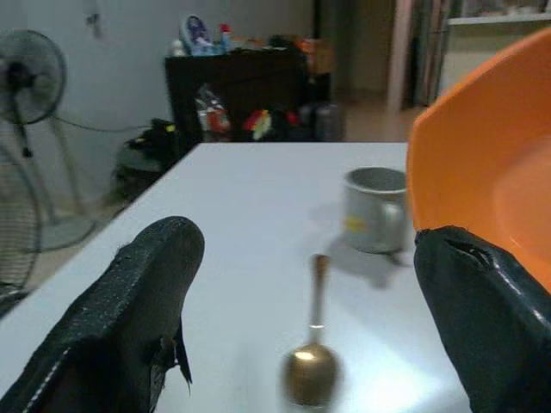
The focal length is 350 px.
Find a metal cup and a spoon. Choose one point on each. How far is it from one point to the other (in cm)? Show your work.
Metal cup: at (376, 221), depth ≈ 37.5 cm
Spoon: at (313, 361), depth ≈ 24.6 cm
Gap in the image plane ≈ 12.4 cm
Depth gap = 37.5 - 24.6 = 12.9 cm
Distance = √(gap in the image plane² + depth gap²) = √(12.4² + 12.9²) = 17.9 cm
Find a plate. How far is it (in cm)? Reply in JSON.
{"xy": [490, 163], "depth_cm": 24.0}
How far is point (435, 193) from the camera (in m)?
0.234
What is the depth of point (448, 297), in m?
0.083
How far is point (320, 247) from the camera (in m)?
0.415
